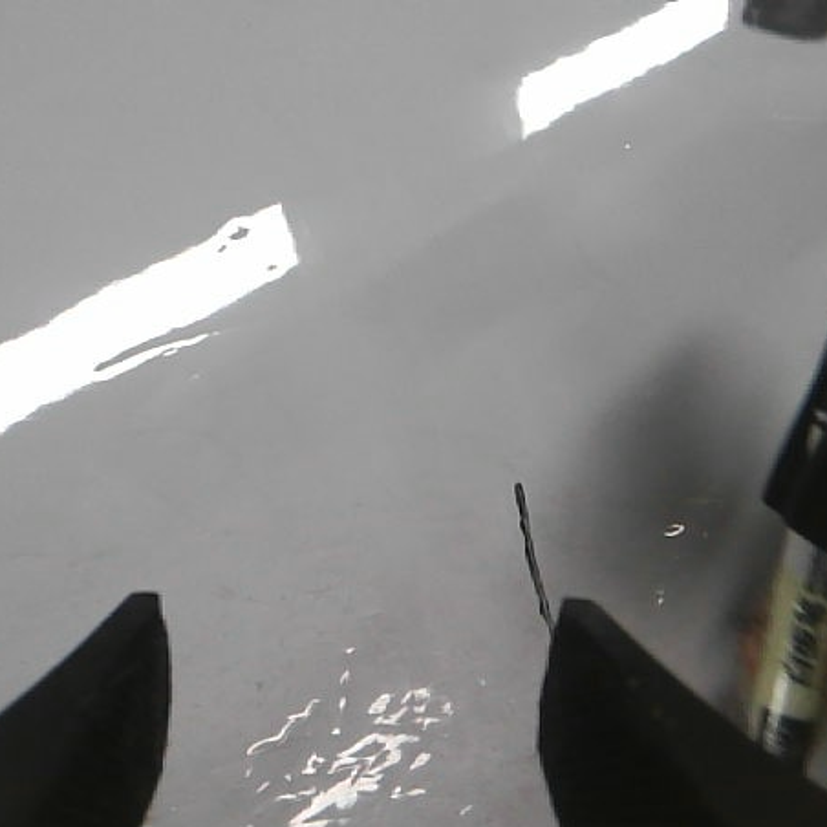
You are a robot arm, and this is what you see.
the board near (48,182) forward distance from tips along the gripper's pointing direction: 18 cm.
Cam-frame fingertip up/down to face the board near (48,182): Up.
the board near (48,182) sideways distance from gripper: 9 cm left.
